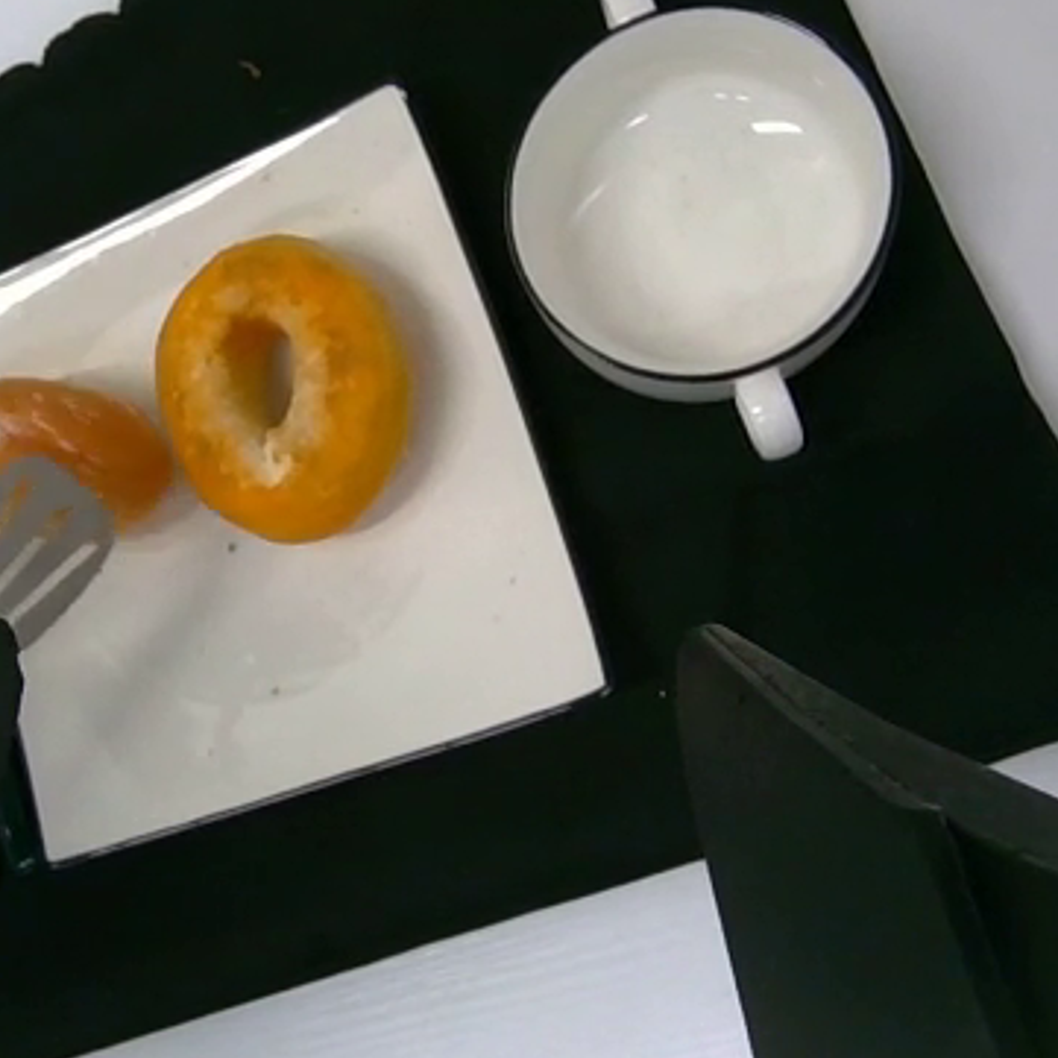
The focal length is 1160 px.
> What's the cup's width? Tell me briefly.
Approximately 4.2 inches.
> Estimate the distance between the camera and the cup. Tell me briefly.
Depth: 13.9 inches.
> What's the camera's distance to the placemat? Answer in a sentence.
It's roughly 13.2 inches from the lens.
